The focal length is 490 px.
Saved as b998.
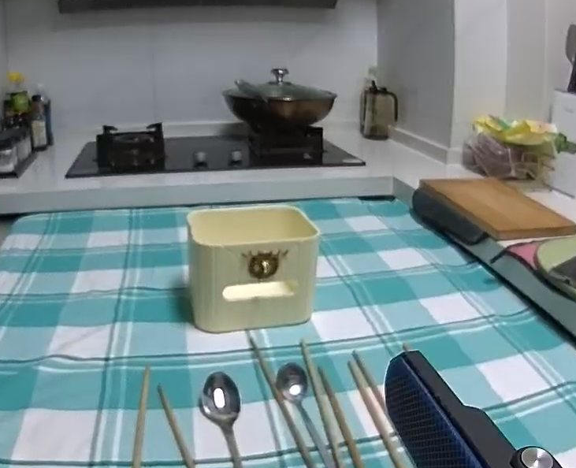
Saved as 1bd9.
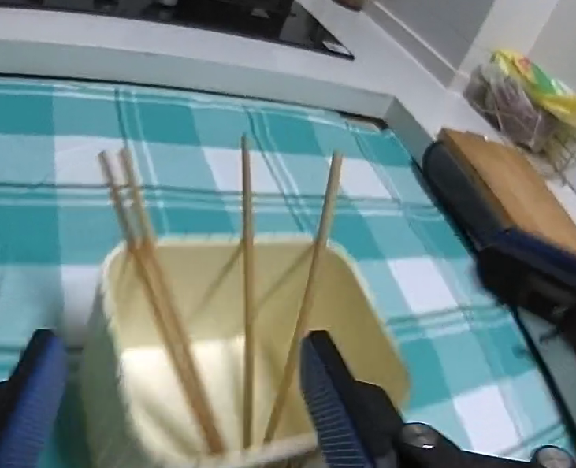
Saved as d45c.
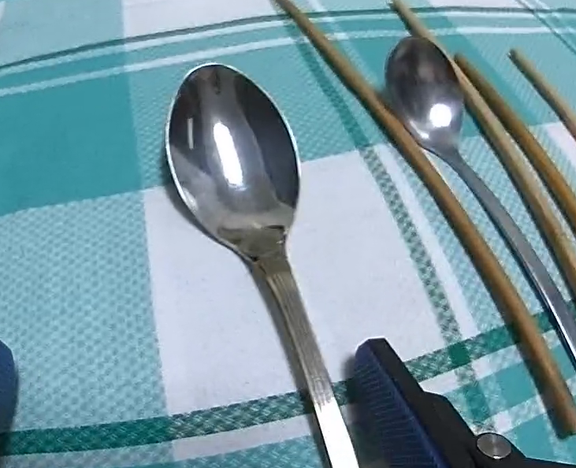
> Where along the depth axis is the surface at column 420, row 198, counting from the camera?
15.9 cm
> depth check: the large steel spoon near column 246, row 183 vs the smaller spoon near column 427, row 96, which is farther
the smaller spoon
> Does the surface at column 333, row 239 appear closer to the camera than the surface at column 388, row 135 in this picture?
yes
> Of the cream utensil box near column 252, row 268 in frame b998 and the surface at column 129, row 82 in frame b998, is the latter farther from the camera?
yes
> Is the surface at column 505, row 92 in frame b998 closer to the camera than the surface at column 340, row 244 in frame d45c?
no
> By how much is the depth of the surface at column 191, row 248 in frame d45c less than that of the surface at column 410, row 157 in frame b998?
122.7 cm
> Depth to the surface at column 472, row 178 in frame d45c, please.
16.6 cm
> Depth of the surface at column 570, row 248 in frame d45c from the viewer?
14.7 cm
